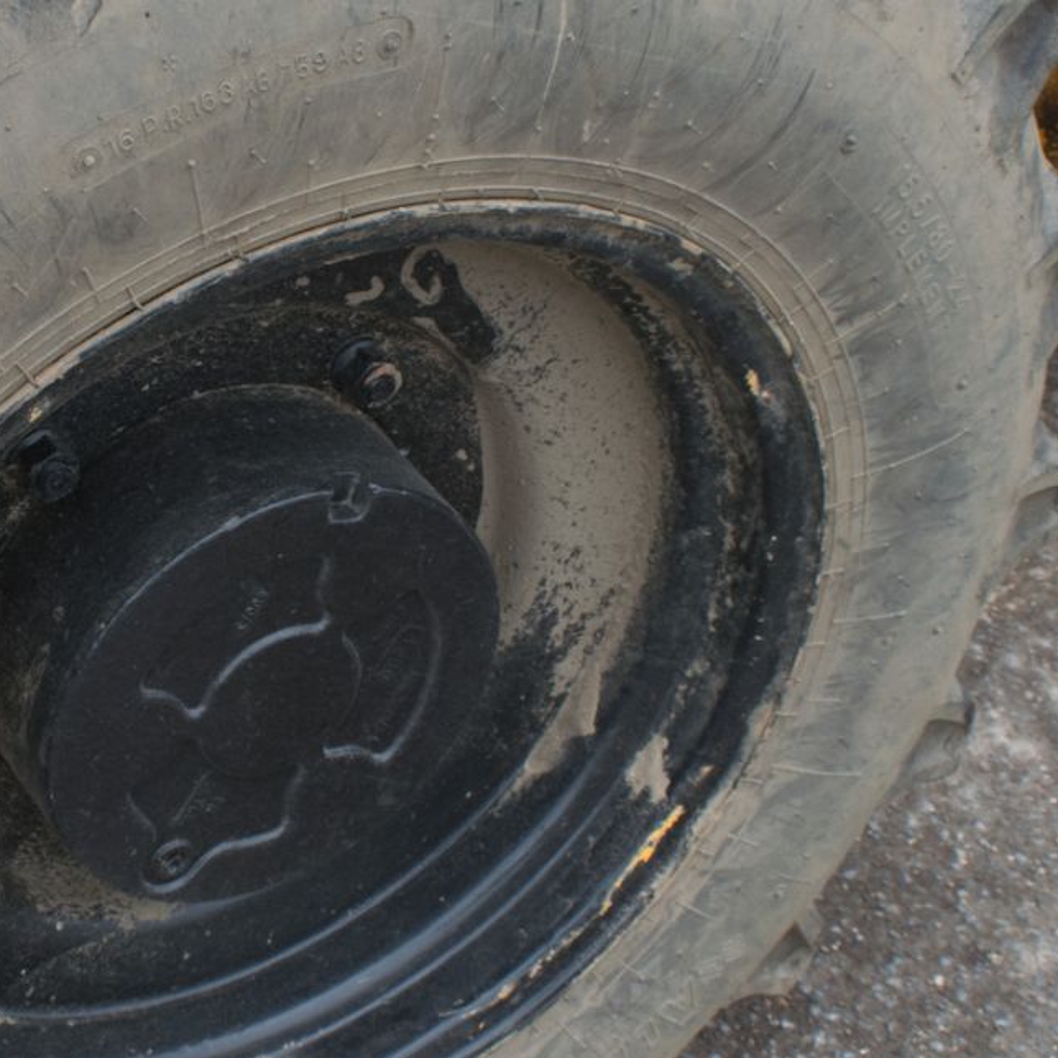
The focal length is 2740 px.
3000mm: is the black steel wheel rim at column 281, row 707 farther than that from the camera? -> no
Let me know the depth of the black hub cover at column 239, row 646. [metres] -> about 1.704m
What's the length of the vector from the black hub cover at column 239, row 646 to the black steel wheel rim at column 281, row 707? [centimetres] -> about 6.2cm
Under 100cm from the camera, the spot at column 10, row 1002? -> no
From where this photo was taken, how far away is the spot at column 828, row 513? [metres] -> about 1.747m
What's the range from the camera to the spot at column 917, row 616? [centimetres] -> about 182.0cm
